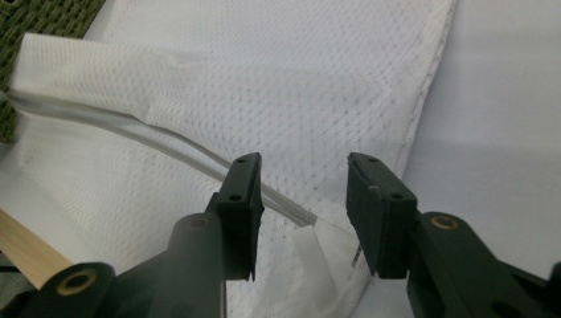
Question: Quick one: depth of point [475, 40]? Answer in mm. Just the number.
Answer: 157

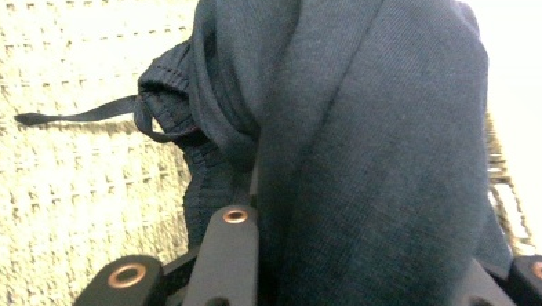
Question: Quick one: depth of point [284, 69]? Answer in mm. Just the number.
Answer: 69

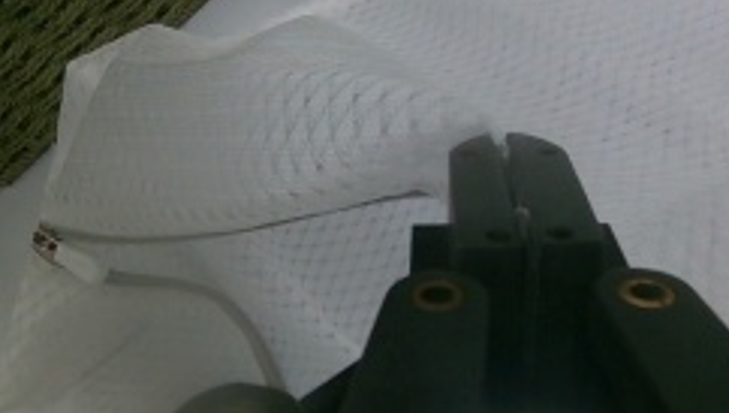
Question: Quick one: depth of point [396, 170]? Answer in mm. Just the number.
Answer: 168

